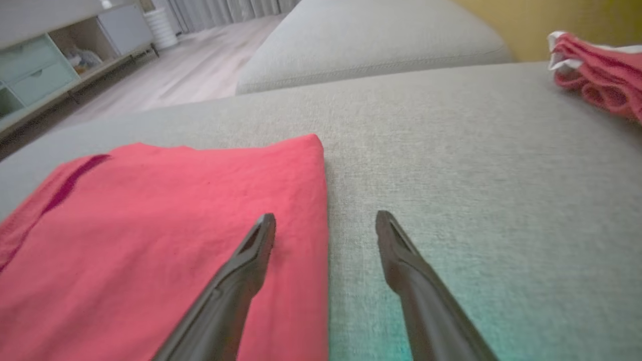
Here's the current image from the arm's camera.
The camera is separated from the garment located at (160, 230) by 0.119 metres.
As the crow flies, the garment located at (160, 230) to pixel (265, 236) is 0.062 metres.
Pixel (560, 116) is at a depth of 0.178 metres.
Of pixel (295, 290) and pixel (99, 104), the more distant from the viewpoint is pixel (99, 104).
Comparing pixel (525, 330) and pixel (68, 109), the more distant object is pixel (68, 109).
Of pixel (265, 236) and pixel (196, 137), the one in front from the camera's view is pixel (265, 236).
